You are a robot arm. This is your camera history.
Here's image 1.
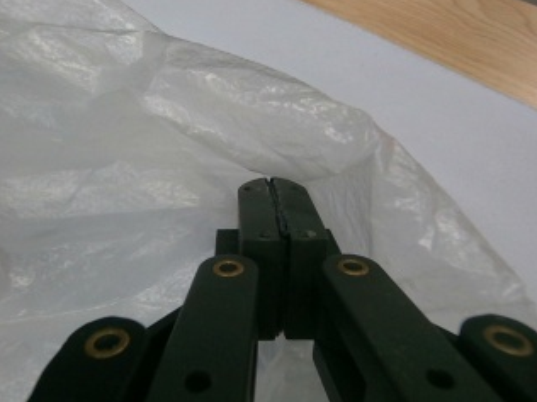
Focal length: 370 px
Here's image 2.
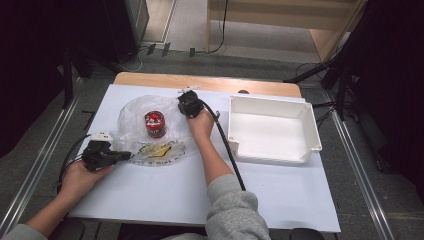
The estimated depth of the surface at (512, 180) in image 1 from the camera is 13.1 cm.
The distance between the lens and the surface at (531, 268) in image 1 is 11.3 cm.
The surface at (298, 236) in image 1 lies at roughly 8.1 cm from the camera.
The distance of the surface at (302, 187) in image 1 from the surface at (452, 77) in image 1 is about 9.7 cm.
